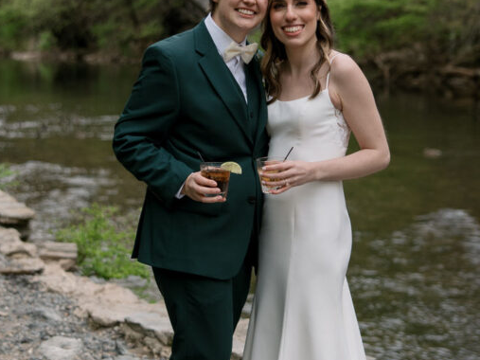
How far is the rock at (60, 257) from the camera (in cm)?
737.5
